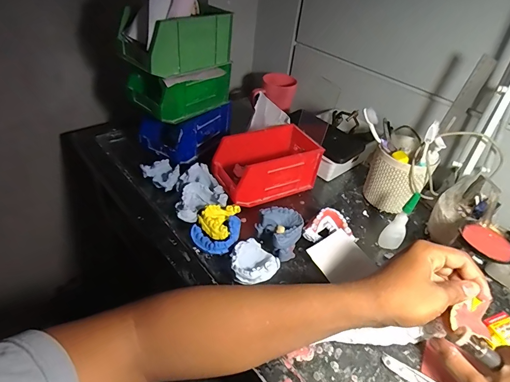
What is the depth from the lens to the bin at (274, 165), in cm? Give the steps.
Opposite edges: (212, 174), (324, 150)
True size parallel to the image plane ≈ 20.5 cm
Apparent size = √((324 − 212)² + (174 − 150)²) = 115 px
Focal length ≈ 330 px
Depth = focal length × true size / apparent size = 330 × 20.5 / 115 = 58.8 cm
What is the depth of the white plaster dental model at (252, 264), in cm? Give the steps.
Opposite edges: (230, 261), (280, 261)
True size parallel to the image plane ≈ 6.8 cm
Apparent size = 280 − 230 = 50 px
Depth = focal length × true size / apparent size = 330 × 6.8 / 50 = 44.9 cm
